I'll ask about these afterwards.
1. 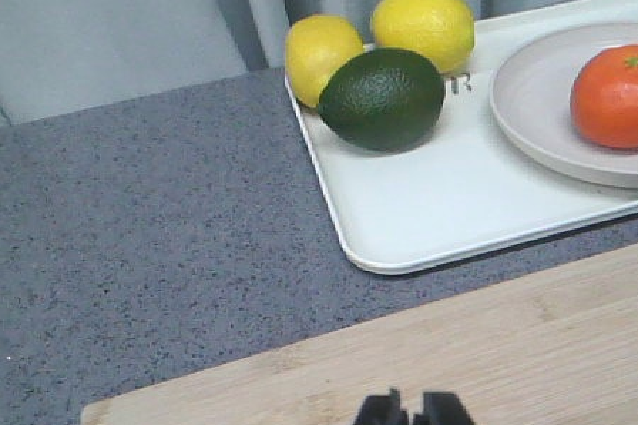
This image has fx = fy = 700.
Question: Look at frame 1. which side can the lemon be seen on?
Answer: Right.

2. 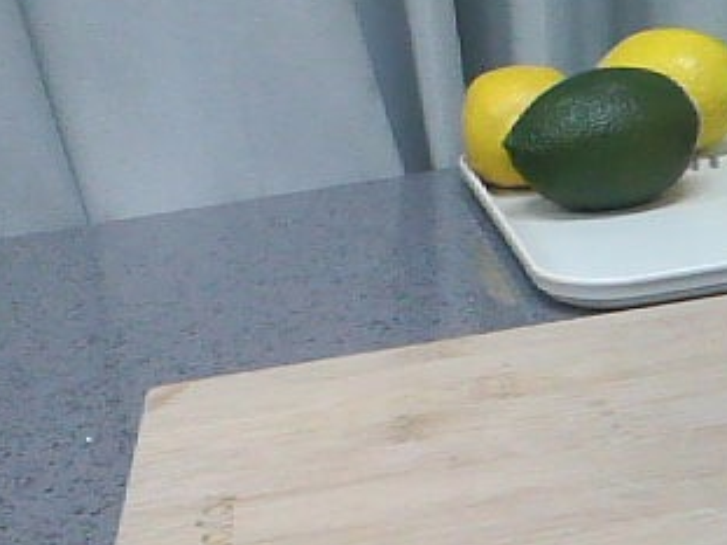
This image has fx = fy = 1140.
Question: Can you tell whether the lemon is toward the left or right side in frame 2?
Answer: Right.

